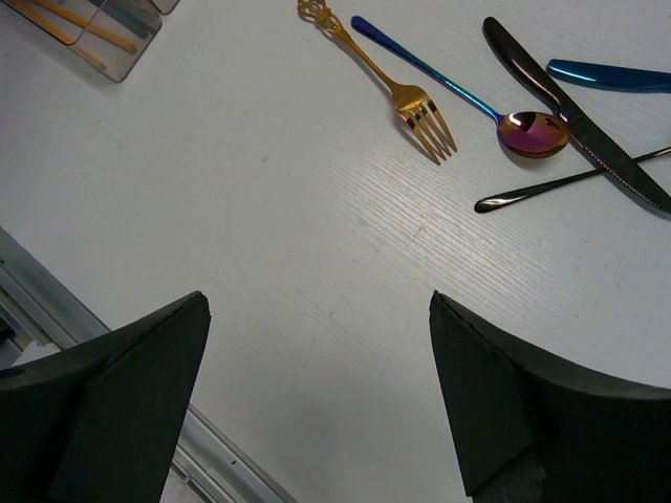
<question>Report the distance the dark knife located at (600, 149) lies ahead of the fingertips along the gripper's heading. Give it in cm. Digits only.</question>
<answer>18.1</answer>
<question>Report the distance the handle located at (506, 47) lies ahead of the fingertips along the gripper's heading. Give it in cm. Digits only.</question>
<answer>26.1</answer>
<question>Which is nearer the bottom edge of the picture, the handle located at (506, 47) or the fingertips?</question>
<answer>the fingertips</answer>
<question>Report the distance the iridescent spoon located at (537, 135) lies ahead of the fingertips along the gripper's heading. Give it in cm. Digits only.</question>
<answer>18.1</answer>
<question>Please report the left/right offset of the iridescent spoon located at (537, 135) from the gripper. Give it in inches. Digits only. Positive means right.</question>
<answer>6.1</answer>
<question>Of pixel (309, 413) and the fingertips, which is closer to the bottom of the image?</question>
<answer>pixel (309, 413)</answer>
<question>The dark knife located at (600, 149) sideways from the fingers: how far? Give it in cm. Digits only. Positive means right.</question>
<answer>20.8</answer>
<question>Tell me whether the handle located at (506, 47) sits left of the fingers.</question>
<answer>no</answer>
